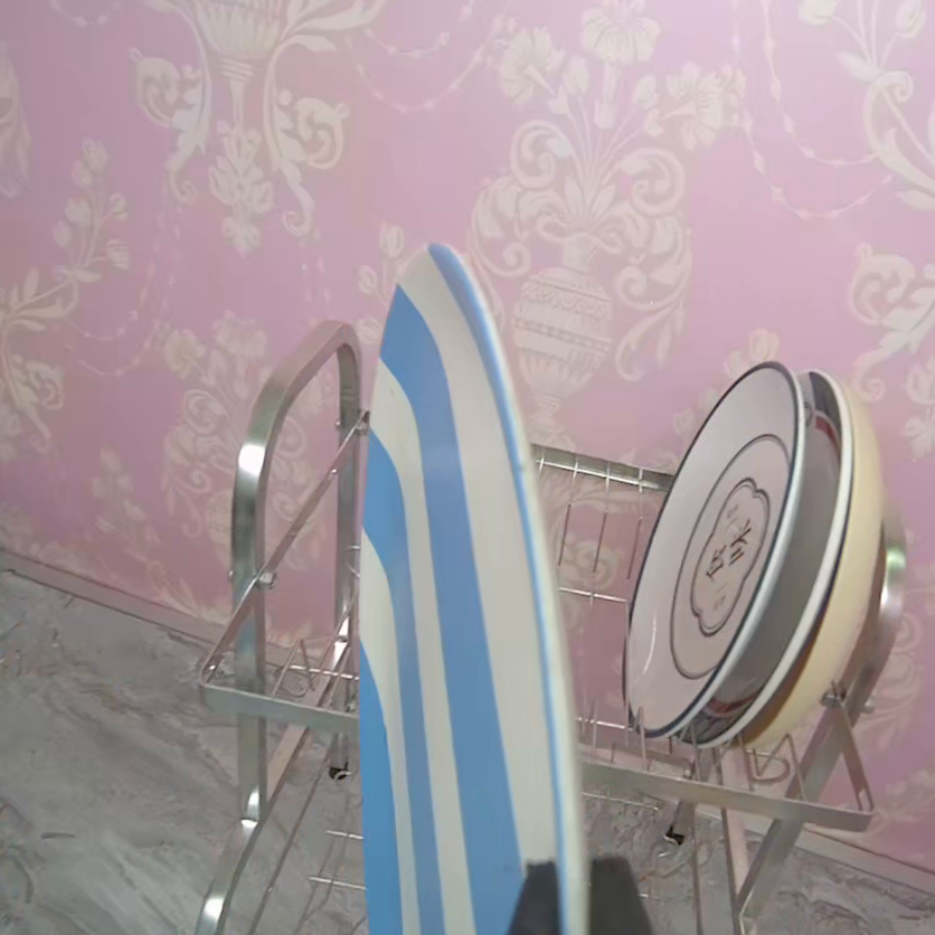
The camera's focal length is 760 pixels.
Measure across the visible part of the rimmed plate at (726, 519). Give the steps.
Physical size ~ 19.5 cm
Edges: (658, 735), (774, 362)
Size in the image = sqrt((774 - 658)**2 + (735 - 362)**2) = 391 px
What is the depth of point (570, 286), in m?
0.572
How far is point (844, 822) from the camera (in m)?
0.324
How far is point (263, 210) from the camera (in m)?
0.605
